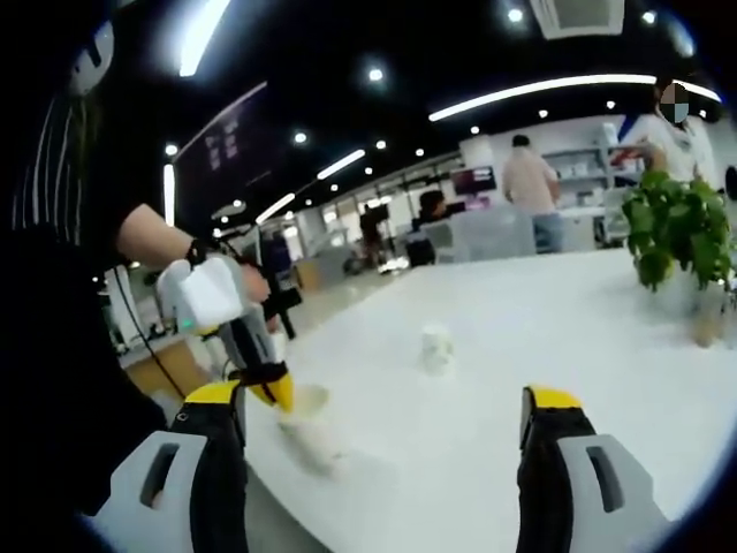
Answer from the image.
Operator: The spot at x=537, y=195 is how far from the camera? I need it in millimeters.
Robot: ~1845 mm
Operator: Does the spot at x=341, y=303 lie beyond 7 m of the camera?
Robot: no
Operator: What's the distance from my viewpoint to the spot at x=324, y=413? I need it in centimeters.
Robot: ~23.4 cm
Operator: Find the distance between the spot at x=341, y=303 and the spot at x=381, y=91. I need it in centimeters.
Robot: ~342.6 cm
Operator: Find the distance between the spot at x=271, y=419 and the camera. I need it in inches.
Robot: ~14.9 in
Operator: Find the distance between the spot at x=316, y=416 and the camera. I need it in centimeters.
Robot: ~22.3 cm
